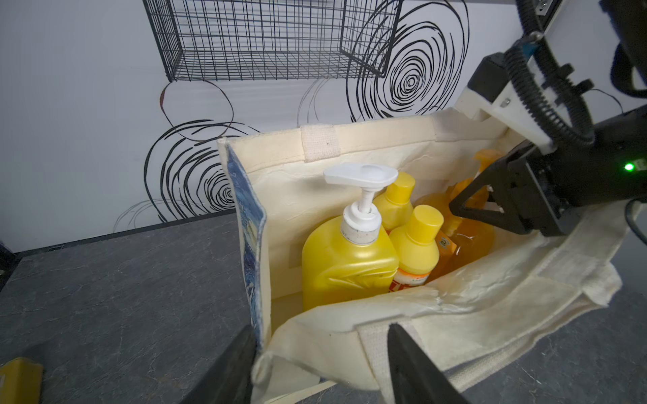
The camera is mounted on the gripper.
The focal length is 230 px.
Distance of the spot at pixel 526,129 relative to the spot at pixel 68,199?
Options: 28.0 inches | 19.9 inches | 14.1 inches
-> 28.0 inches
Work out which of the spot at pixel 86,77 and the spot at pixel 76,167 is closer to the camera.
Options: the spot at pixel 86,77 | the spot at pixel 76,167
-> the spot at pixel 86,77
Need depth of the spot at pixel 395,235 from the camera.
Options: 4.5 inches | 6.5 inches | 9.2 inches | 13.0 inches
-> 9.2 inches
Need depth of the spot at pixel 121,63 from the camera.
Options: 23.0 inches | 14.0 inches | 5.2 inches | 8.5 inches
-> 14.0 inches
